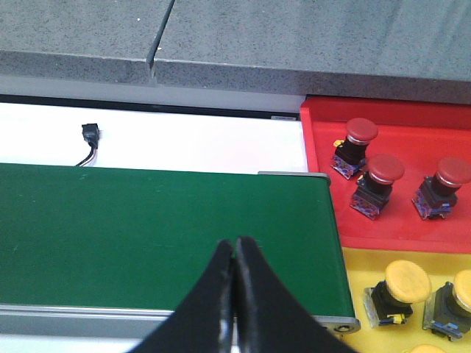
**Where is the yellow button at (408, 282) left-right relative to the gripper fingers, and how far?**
Looks like 14.1 cm right.

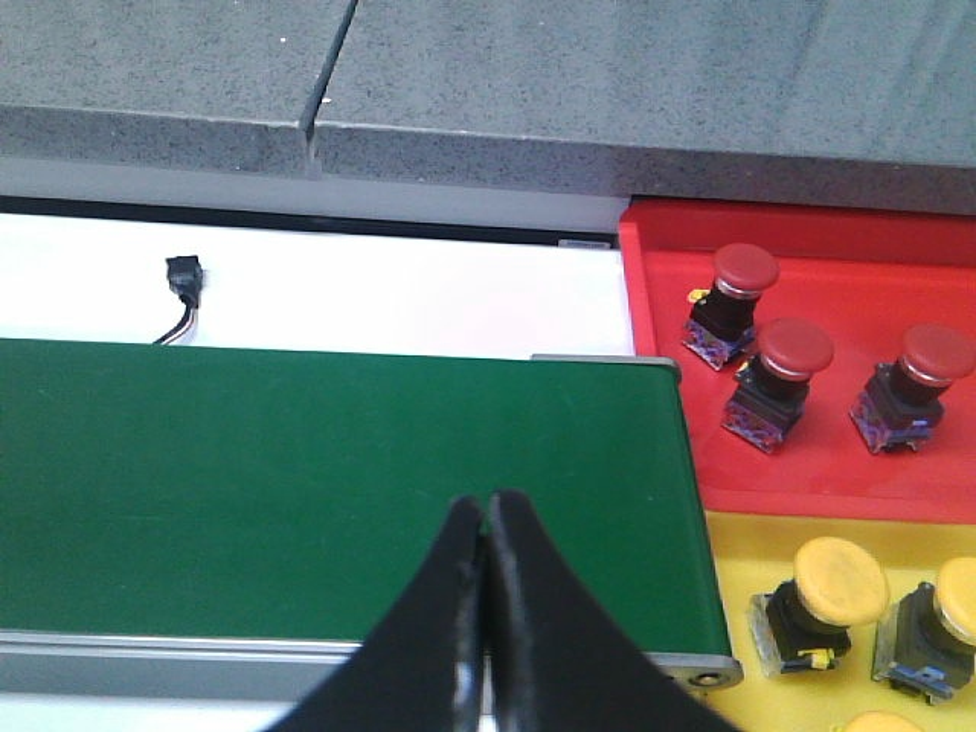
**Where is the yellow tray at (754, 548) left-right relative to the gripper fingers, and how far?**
Looks like 13.5 cm right.

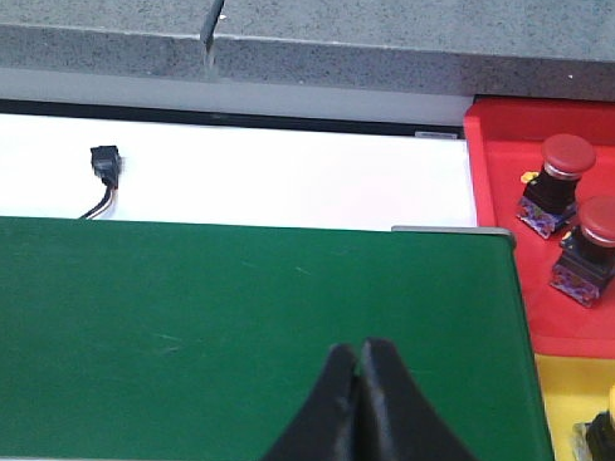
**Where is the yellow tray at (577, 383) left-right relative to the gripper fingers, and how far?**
Looks like 13.3 cm right.

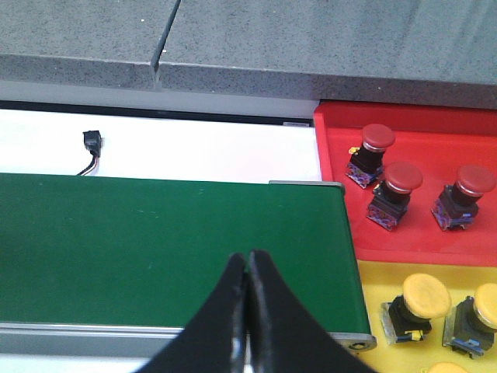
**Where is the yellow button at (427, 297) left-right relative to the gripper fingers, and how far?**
Looks like 13.9 cm right.

